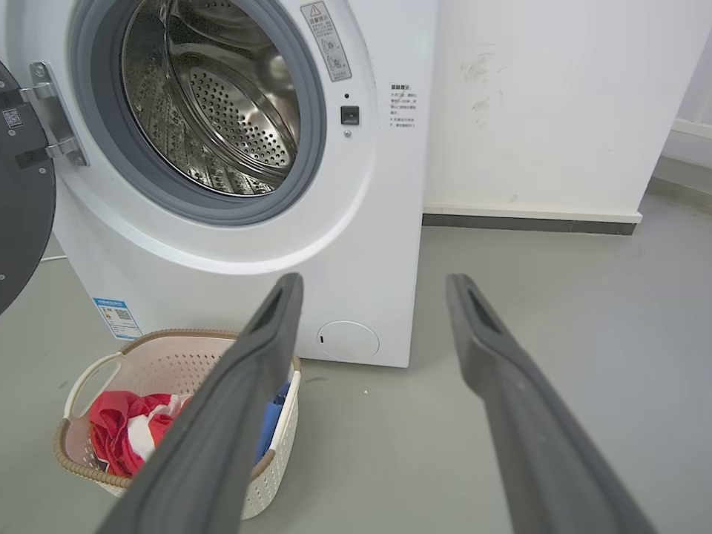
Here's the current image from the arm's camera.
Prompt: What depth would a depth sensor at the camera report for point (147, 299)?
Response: 673 millimetres

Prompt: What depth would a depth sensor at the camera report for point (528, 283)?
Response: 921 millimetres

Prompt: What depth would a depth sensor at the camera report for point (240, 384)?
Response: 76 millimetres

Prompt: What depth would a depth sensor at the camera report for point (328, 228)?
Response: 544 millimetres

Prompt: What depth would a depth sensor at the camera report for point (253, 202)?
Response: 551 millimetres

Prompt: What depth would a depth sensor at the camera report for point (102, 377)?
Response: 715 millimetres

